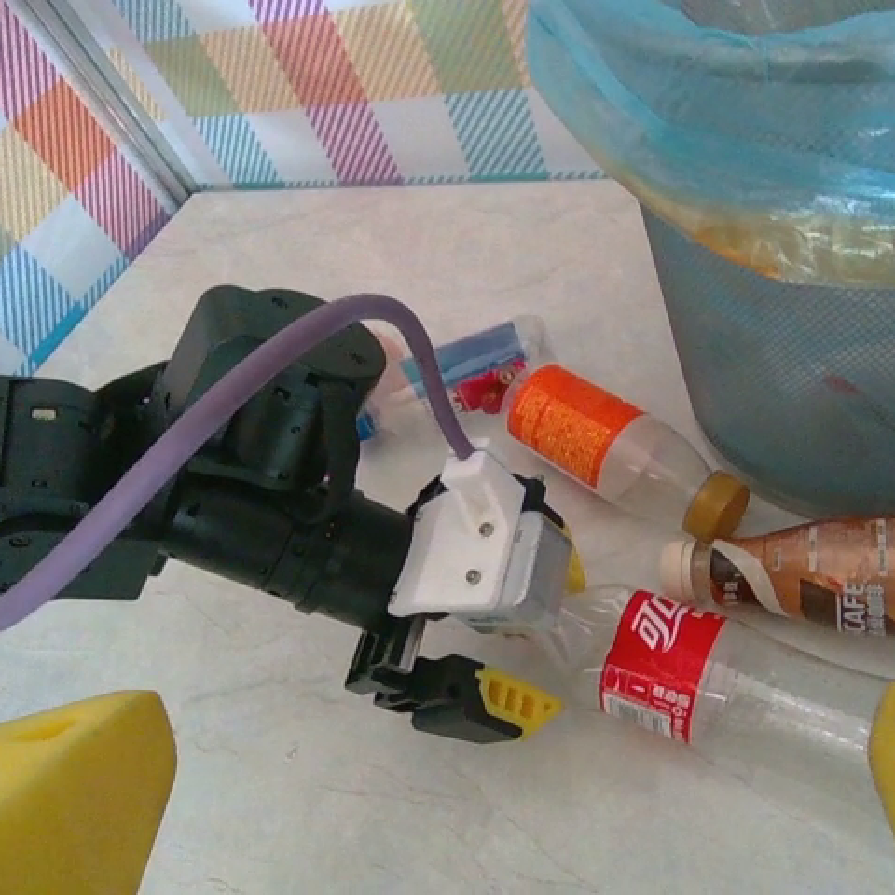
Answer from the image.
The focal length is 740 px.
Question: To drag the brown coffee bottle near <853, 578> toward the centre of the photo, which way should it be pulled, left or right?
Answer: left

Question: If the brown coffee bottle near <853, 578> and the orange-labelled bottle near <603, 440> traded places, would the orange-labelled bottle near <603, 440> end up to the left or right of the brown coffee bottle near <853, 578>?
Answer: right

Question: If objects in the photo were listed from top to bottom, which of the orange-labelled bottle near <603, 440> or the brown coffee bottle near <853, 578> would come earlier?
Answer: the orange-labelled bottle

